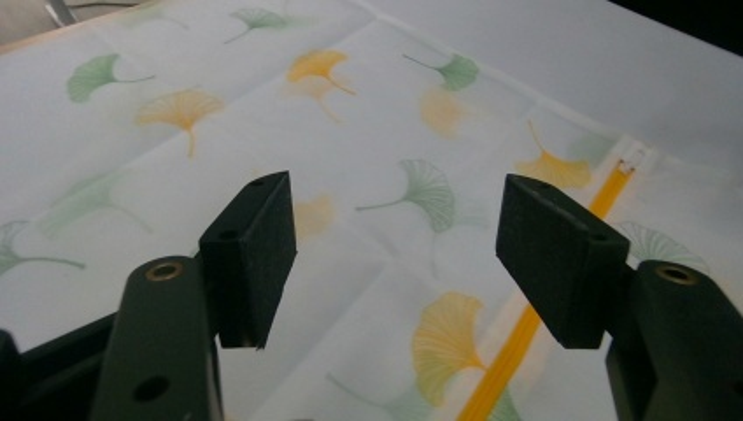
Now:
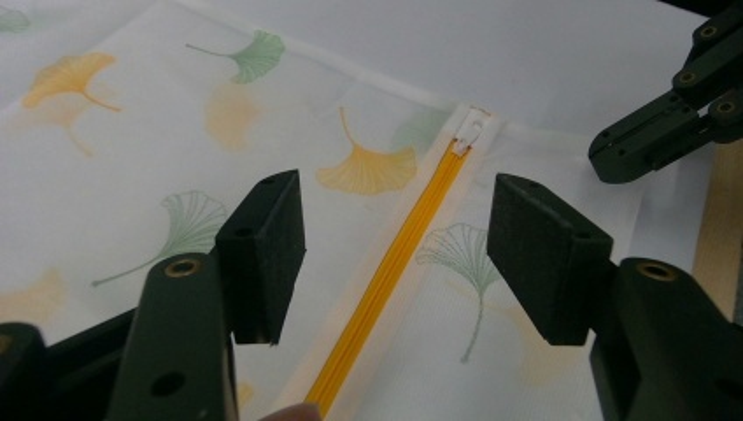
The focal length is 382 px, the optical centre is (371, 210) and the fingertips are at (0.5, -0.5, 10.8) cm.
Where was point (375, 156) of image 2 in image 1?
[558, 162]
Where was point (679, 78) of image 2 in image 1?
out of view
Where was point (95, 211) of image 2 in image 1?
[349, 160]
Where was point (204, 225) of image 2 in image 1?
[432, 185]
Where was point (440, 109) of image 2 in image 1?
[605, 137]
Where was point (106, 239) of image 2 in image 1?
[360, 181]
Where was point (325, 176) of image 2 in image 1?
[523, 167]
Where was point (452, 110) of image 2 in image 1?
[617, 139]
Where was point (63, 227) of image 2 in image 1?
[328, 167]
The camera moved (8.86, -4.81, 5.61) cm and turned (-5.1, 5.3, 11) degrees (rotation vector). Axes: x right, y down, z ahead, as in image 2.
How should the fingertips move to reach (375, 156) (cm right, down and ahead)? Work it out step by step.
Match in image 1: (558, 162)
Lens distortion: small
Without the rotation = (558, 162) rotated by (5.1, -5.3, -11) degrees = (504, 99)
Disparity in x = 504 - 375 = 129 px
Pixels from centre = 504 - 371 = 133 px
Depth = (focal length × move right - pixels from centre × move ahead) / disparity = (382 × 8.86 - 133 × 5.61) / 129 = (3384.52 - 746.13) / 129 = 2638.39 / 129 = 20.5 cm
Right of the camera = (x - centre x) × depth / focal length = (375 - 371) × 20.5 / 382 = 0.2 cm
Down from the camera = (y - centre y) × depth / focal length = (156 - 210) × 20.5 / 382 = -2.9 cm
Offset = (right, down, depth) - fingertips = (0.2, -2.9, 20.5) - (0.5, -0.5, 10.8) = (-0.3, -2.4, 9.7) cm
If I closed now, would that point be between the fingertips? no
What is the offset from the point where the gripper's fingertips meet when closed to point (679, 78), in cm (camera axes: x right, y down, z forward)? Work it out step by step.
Match in image 1: out of view, so can't triangulate
Depth ≈ 16.1 cm
Right of the camera ≈ 13.1 cm
Down from the camera ≈ -5.7 cm
Offset = (right, down, depth) - fingertips = (13.1, -5.7, 16.1) - (0.5, -0.5, 10.8) = (12.6, -5.2, 5.3) cm
If I closed now, would that point be between the fingertips? no
